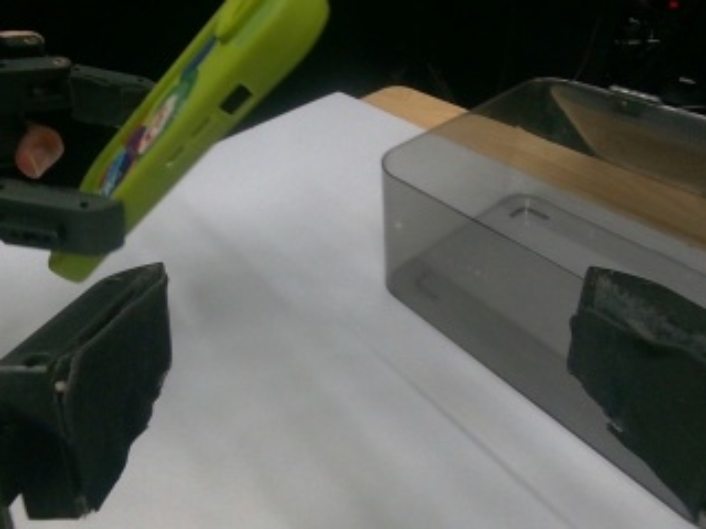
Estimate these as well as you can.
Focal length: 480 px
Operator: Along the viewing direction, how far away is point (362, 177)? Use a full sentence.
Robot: Measured from the camera, point (362, 177) is 44.6 cm away.
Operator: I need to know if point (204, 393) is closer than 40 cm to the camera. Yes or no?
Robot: Yes
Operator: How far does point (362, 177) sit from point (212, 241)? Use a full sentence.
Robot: Point (212, 241) and point (362, 177) are 15.0 cm apart.
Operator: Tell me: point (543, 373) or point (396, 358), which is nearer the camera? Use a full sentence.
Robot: Of point (543, 373) and point (396, 358), the lower depth value goes to point (543, 373).
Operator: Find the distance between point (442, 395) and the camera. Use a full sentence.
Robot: In camera coordinates, point (442, 395) has a depth of 27.7 cm.
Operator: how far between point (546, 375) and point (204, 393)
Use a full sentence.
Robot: From point (546, 375) to point (204, 393) it is 19.2 cm.
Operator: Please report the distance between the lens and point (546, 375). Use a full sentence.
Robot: The estimated depth of point (546, 375) from the camera is 25.0 cm.
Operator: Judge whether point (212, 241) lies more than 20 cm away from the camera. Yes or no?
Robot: Yes
